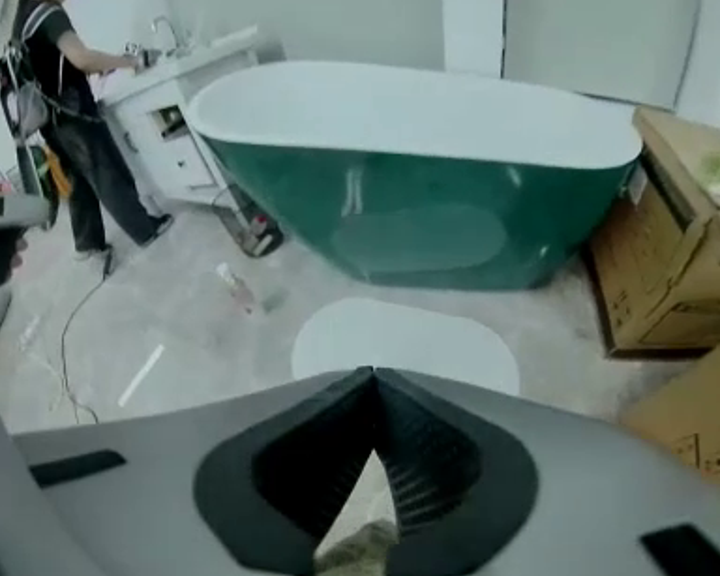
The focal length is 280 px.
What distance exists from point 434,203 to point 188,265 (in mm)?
1122

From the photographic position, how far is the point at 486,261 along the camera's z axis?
74.7 centimetres

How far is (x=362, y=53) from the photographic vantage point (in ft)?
3.156

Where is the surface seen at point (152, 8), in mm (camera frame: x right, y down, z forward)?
(-1219, -1479, 912)

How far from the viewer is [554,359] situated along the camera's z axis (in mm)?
732

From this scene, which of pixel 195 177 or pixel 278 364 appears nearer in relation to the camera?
pixel 278 364

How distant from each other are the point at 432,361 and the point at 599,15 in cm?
134.8

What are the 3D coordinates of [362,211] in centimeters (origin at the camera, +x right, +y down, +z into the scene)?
(0.6, -18.2, 65.3)

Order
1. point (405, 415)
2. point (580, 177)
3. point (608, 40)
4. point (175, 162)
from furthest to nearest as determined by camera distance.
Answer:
point (175, 162)
point (608, 40)
point (580, 177)
point (405, 415)

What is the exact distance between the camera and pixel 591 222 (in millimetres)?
576

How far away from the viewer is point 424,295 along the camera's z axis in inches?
37.08

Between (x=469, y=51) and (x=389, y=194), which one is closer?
(x=389, y=194)

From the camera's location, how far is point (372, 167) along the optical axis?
0.530 meters

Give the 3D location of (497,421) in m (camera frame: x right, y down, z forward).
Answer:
(0.037, 0.038, 0.073)

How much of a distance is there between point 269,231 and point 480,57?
108.0 cm

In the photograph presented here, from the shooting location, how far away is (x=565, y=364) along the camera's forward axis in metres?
0.714

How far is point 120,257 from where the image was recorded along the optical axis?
4.282ft

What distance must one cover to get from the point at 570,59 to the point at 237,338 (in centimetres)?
161.1

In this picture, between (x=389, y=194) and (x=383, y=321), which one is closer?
(x=389, y=194)

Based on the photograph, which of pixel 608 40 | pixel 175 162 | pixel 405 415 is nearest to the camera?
pixel 405 415

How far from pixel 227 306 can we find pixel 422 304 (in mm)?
704

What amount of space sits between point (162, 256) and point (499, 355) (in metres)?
1.508

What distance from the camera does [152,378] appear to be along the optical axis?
0.873 metres
